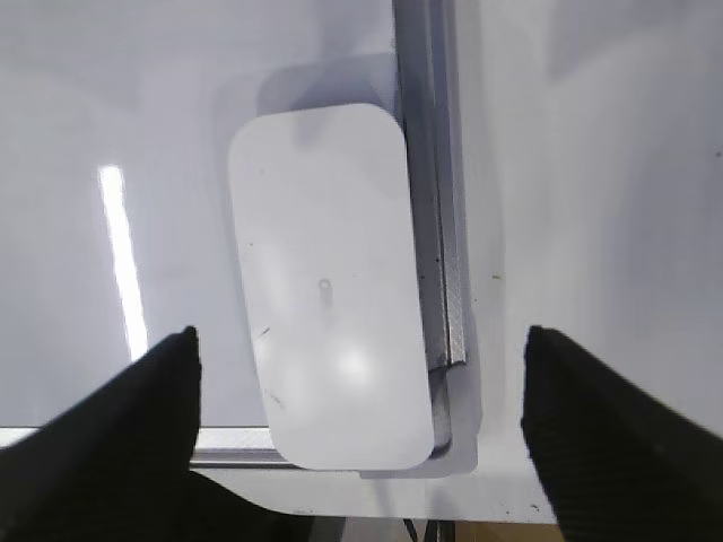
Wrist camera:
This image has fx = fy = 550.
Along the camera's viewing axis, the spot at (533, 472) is twenty-four centimetres out.
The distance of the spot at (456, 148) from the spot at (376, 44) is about five centimetres.
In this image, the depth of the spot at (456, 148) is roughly twenty-one centimetres.
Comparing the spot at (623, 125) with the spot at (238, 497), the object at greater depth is the spot at (238, 497).
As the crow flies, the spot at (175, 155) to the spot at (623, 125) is seventeen centimetres.
